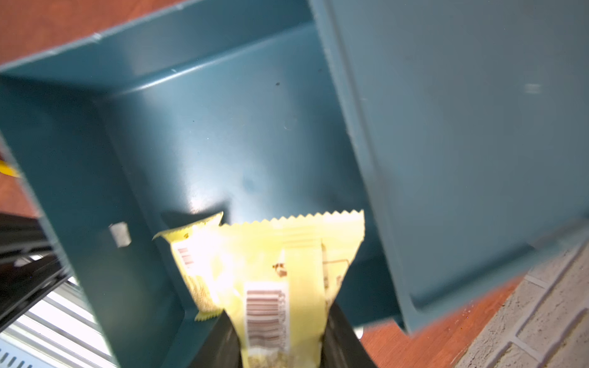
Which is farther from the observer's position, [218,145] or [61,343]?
[61,343]

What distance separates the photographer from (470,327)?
0.426m

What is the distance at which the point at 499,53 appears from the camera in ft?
0.375

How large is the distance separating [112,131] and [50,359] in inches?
14.60

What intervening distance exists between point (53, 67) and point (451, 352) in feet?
2.116

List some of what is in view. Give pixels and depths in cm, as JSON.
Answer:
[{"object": "cream cookie packet", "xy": [285, 288], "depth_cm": 6.1}]

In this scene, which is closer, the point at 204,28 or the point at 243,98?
the point at 204,28

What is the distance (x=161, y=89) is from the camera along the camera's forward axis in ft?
0.492

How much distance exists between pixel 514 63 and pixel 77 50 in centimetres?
22.2

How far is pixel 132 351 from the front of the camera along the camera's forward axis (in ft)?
0.415

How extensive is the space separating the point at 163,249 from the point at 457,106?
0.220 meters

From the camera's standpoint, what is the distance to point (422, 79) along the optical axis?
108 mm

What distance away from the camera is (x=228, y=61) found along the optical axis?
0.153 m

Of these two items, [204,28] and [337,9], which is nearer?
[337,9]

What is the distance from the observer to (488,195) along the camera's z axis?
123 millimetres

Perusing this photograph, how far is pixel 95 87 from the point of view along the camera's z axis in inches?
5.17

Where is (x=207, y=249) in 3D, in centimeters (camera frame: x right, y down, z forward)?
(-2.5, 1.8, 6.0)

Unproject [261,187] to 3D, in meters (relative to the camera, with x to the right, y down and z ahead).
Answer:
(-0.027, 0.003, 0.171)
